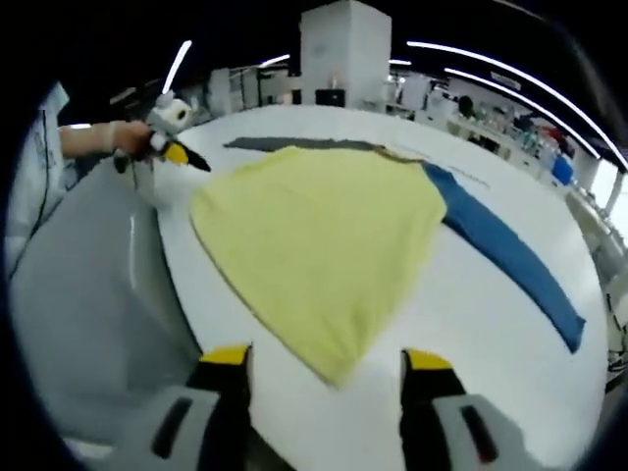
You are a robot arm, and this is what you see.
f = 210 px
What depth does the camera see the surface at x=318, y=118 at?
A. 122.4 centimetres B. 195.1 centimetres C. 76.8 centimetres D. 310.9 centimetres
C

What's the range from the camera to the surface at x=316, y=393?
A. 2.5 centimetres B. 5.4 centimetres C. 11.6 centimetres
C

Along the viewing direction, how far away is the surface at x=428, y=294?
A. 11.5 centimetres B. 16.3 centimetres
B

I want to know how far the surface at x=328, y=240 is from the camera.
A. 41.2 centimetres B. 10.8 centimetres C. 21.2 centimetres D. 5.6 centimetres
C

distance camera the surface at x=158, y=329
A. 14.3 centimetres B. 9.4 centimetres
A

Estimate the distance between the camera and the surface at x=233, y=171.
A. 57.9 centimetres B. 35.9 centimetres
B

